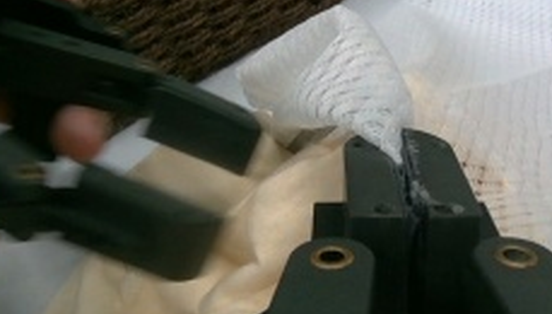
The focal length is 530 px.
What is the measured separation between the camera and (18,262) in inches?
10.65

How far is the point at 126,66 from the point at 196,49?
156 mm

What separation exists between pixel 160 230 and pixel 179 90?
0.199ft

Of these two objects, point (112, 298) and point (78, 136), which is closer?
point (78, 136)

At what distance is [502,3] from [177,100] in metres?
0.247

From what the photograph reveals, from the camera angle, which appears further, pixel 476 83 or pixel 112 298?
pixel 476 83

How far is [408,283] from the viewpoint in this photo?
8.5cm

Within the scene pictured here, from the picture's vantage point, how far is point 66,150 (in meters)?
0.186

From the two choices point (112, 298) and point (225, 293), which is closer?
point (225, 293)

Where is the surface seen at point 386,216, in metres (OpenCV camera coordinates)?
(0.017, 0.009, 0.080)

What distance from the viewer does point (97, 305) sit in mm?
221

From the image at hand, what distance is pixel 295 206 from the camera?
0.174 meters

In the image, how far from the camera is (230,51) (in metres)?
0.347

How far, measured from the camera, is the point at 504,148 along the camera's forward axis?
23.3cm

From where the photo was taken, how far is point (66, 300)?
24.2cm

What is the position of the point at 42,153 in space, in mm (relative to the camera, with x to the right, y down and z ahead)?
(-78, -1, 194)

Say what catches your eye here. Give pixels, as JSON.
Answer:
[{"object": "cream cloth", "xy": [249, 201]}, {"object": "white mesh bag", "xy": [336, 88]}]
